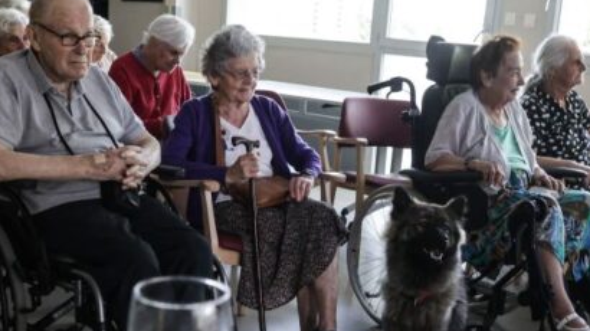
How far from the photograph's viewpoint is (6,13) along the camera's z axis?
3414 millimetres

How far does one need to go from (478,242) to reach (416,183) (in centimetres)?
36

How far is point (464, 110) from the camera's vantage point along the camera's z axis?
10.2 feet

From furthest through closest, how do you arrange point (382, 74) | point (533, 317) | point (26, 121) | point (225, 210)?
point (382, 74)
point (533, 317)
point (225, 210)
point (26, 121)

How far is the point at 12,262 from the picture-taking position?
197 cm

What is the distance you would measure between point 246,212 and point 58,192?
68cm

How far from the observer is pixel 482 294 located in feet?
10.9

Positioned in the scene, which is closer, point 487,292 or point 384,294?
point 384,294

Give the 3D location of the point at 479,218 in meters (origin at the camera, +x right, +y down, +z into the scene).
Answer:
(0.72, 0.21, 3.02)

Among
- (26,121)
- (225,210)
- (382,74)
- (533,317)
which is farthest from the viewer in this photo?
(382,74)

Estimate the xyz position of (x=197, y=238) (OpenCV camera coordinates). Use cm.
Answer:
(-30, 22, 228)

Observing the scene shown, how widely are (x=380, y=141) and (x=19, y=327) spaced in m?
2.49

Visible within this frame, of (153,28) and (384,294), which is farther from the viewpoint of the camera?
(153,28)

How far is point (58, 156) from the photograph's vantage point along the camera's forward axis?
86.7 inches

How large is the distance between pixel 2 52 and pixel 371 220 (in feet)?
6.55

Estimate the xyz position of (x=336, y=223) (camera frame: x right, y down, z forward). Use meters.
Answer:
(0.14, 0.20, 2.63)

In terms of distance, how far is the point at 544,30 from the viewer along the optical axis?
20.0 feet

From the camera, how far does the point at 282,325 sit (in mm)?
3148

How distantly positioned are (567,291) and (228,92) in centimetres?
177

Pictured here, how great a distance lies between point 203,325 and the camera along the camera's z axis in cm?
82

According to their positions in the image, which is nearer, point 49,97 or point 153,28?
point 49,97

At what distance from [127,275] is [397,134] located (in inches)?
92.3

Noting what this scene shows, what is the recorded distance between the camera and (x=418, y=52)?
22.8 feet
